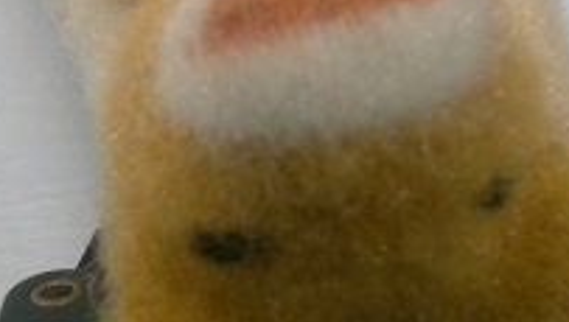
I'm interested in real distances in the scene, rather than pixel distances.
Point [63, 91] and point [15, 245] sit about 0.032 meters from each other.
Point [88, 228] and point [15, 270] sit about 0.015 meters from each other.
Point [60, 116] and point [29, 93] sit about 0.008 meters from each other.
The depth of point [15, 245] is 0.111 meters.
